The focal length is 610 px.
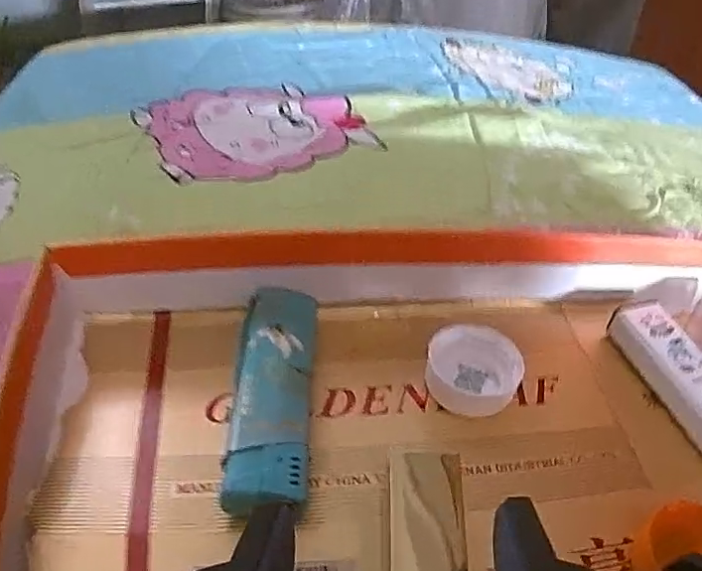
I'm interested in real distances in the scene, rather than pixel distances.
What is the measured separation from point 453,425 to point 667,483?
0.072 metres

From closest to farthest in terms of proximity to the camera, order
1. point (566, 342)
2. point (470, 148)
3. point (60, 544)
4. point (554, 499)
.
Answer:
1. point (60, 544)
2. point (554, 499)
3. point (566, 342)
4. point (470, 148)

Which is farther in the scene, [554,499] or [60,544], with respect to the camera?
[554,499]

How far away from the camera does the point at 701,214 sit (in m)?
0.299

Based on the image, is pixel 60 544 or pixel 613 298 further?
pixel 613 298

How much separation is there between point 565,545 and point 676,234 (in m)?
0.195

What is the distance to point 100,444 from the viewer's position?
164 mm

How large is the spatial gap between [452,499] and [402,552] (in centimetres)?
1.9

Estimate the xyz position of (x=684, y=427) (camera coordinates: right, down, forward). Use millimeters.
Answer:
(112, 46, 180)

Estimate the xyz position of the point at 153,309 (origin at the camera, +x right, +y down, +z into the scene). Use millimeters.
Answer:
(-69, 7, 205)

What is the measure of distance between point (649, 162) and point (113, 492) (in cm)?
33.5

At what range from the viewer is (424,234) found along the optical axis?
0.201 meters

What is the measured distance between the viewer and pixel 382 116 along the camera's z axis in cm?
33.1

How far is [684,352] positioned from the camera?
0.640 ft

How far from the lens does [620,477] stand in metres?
0.167

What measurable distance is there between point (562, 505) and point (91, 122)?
0.996 feet

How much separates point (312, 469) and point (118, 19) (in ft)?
5.140

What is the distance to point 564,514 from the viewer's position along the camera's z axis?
156 mm

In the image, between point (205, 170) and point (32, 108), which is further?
point (32, 108)

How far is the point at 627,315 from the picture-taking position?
20.7 cm

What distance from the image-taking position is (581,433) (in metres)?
0.179

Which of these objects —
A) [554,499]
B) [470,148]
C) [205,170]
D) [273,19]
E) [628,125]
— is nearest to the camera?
[554,499]

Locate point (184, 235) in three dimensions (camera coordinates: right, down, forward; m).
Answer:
(-0.053, -0.017, 0.191)
